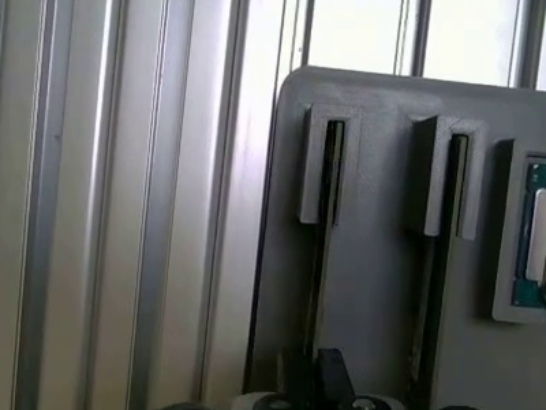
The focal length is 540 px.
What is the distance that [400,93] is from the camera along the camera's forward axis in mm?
179

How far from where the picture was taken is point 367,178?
0.587ft

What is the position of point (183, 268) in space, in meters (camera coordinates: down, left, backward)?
(0.022, 0.031, -0.184)

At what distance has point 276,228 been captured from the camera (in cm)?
18.2

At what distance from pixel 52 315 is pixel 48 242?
25 millimetres

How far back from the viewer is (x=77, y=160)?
0.598 ft

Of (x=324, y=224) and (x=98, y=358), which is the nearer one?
(x=324, y=224)

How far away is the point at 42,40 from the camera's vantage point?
0.181 meters

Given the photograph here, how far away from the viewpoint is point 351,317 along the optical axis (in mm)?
179

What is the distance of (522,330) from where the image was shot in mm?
180

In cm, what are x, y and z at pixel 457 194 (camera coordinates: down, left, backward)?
(-0.3, -5.2, -15.2)

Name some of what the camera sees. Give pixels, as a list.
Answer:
- ram (320, 267)

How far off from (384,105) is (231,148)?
0.174 ft

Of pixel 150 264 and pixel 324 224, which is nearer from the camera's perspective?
pixel 324 224

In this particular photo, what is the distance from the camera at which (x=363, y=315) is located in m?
0.179

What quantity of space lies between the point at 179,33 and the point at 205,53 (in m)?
0.012
